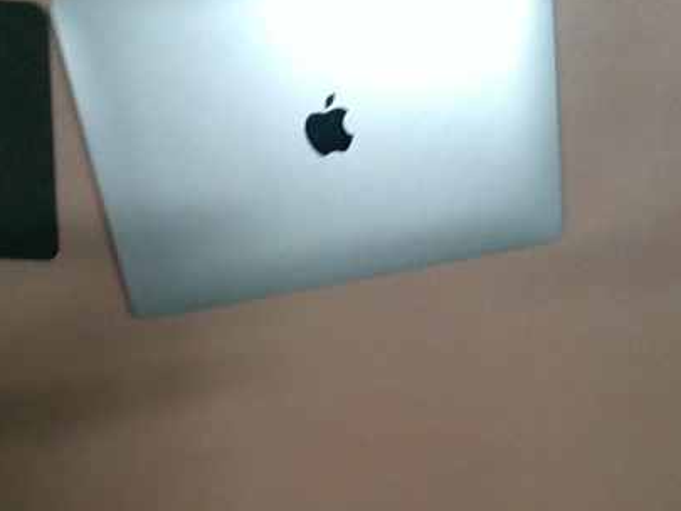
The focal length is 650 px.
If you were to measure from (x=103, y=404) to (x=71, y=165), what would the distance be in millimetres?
173

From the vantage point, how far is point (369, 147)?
17.31 inches

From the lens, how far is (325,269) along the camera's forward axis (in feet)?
1.491

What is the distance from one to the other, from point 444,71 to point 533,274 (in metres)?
0.156

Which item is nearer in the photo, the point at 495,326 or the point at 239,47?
the point at 239,47

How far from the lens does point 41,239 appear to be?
42.4cm

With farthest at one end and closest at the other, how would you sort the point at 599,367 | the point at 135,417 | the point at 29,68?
1. the point at 599,367
2. the point at 135,417
3. the point at 29,68

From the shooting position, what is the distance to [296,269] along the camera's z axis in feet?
1.480

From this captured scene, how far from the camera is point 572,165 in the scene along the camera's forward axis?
1.540 ft

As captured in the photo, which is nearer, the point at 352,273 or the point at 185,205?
the point at 185,205

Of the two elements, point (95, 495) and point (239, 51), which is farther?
point (95, 495)

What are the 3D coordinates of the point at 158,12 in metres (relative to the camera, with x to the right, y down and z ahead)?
(-0.111, -0.147, 0.401)

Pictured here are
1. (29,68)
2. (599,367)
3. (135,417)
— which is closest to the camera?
(29,68)

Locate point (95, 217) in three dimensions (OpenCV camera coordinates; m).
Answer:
(-0.165, -0.026, 0.427)

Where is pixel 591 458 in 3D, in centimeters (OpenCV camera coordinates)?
(19.8, 16.2, 52.6)

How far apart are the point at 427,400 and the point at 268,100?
24.7cm

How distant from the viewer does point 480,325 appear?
1.594ft

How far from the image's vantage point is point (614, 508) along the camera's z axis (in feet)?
1.775

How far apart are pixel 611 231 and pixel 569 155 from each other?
0.211ft

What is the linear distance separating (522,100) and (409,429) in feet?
0.810

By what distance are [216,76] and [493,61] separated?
0.177m

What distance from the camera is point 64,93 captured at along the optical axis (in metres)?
0.407

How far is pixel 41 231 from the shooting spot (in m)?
0.422
